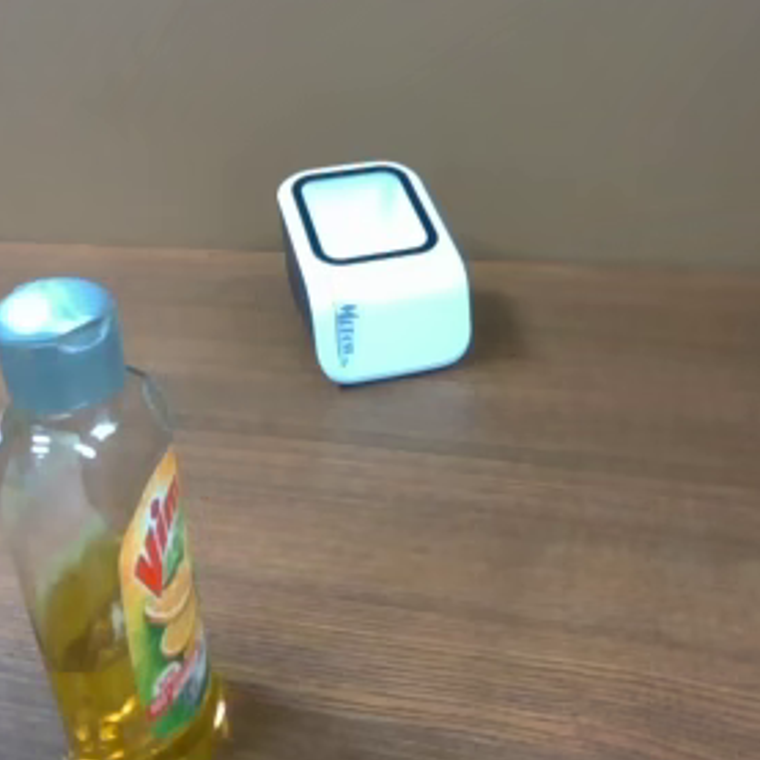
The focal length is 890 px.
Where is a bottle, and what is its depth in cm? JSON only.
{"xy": [86, 467], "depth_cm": 22.6}
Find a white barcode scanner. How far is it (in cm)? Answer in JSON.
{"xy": [377, 270], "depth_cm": 48.3}
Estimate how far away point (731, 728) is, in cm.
29.0
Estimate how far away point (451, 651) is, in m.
0.324
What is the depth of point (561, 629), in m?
0.331
